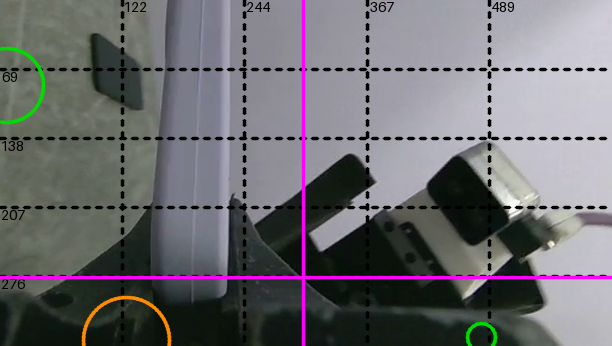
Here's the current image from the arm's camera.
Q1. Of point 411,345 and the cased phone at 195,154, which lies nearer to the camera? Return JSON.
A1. {"answer": "point 411,345"}

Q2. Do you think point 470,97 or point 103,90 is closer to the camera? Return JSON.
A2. {"answer": "point 103,90"}

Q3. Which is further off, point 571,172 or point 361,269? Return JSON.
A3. {"answer": "point 571,172"}

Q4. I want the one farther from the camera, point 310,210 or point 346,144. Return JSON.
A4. {"answer": "point 346,144"}

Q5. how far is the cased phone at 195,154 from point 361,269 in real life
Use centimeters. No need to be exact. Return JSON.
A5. {"answer_cm": 23}

